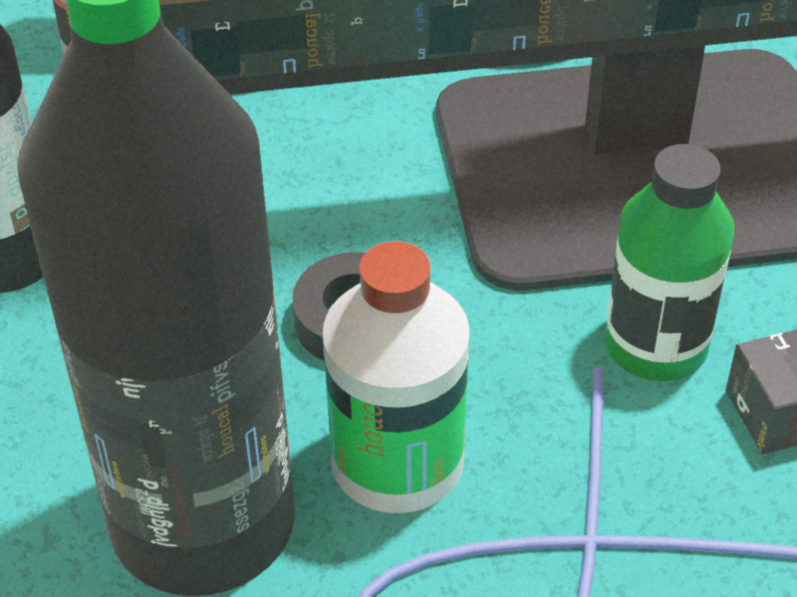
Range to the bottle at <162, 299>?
57.3 cm.

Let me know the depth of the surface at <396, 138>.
92.7 cm.

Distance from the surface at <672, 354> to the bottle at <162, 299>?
31.0 cm.

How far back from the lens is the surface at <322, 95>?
95.4 cm.

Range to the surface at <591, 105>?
89.8 cm.

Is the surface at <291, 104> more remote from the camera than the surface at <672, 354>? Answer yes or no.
Yes.

